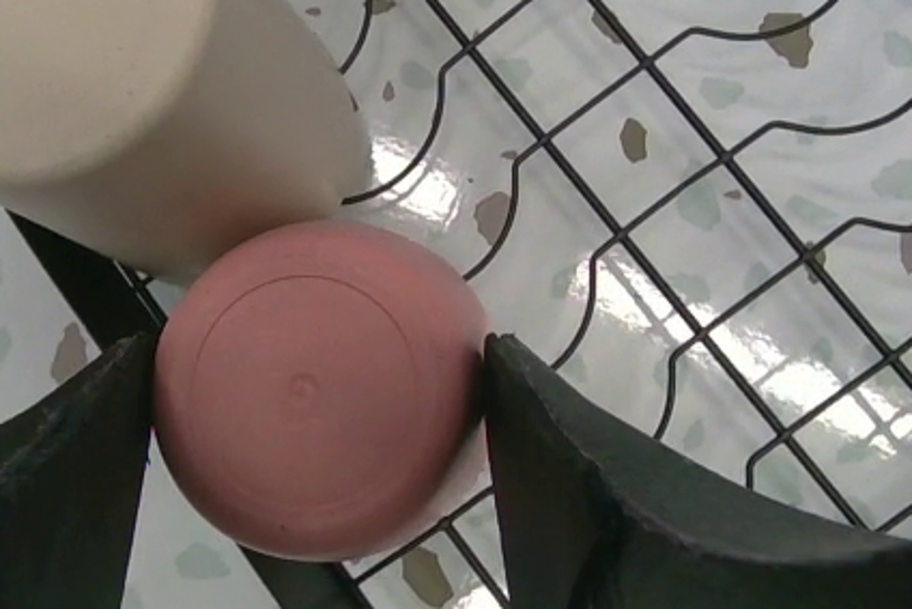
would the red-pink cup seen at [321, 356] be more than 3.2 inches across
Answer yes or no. No.
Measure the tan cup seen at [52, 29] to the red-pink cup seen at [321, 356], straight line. 2.5 inches.
